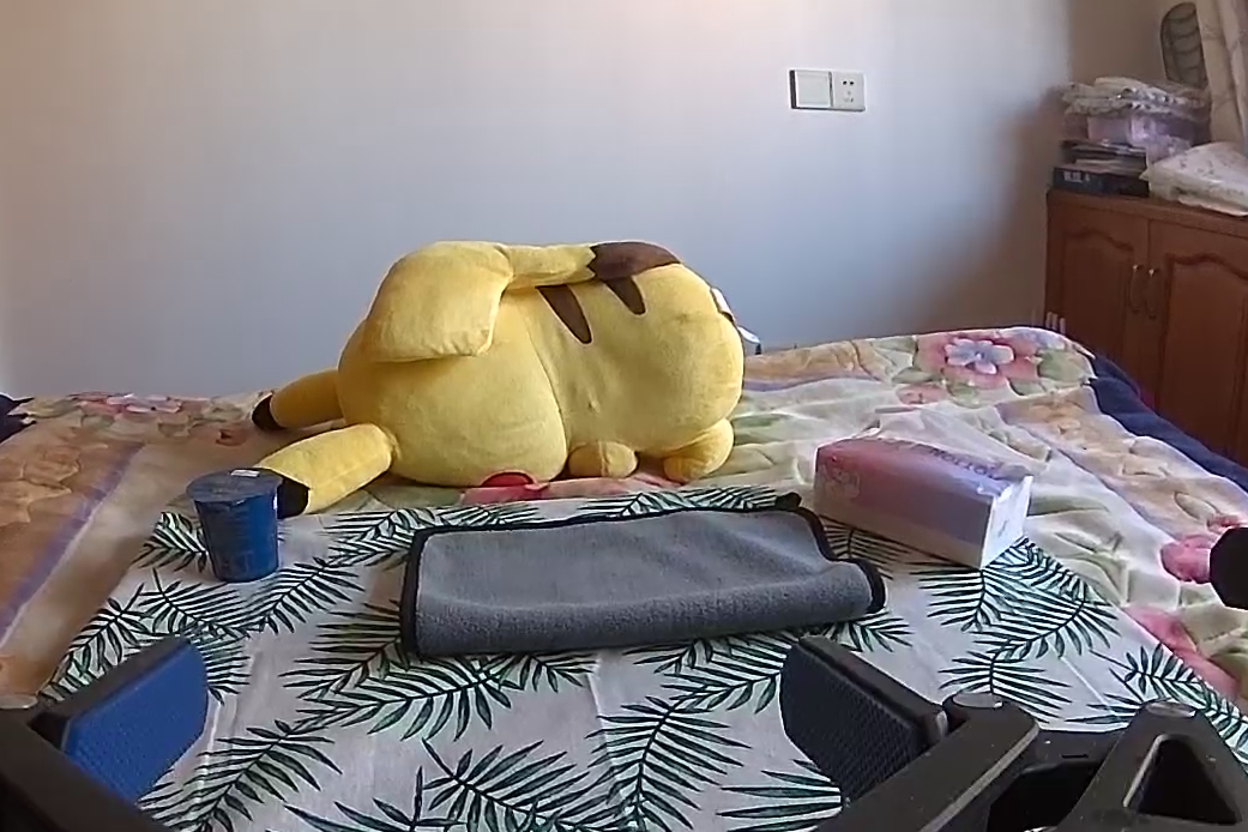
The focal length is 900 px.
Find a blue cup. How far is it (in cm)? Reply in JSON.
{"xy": [235, 504], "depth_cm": 58.0}
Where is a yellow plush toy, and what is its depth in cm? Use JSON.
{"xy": [541, 362], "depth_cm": 80.6}
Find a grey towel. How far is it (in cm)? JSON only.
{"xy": [687, 573], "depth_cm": 56.4}
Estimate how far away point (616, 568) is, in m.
0.58
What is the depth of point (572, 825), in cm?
36.2
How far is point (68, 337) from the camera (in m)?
1.82
